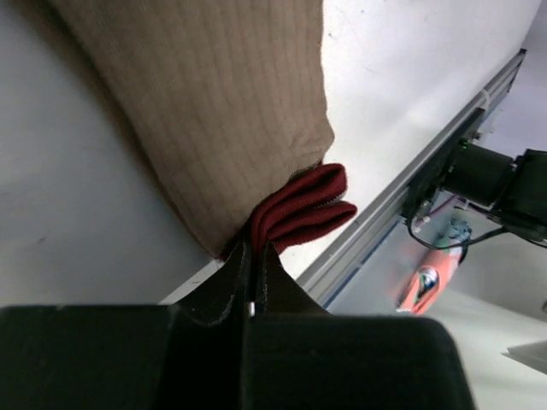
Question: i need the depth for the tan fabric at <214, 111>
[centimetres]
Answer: 10.4 cm

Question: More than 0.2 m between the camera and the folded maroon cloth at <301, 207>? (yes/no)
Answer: no

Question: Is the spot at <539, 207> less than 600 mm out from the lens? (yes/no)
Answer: yes

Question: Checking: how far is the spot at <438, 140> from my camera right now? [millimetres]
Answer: 359 mm

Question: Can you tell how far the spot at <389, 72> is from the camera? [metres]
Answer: 0.197 m

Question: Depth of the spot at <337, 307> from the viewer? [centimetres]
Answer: 33.7 cm

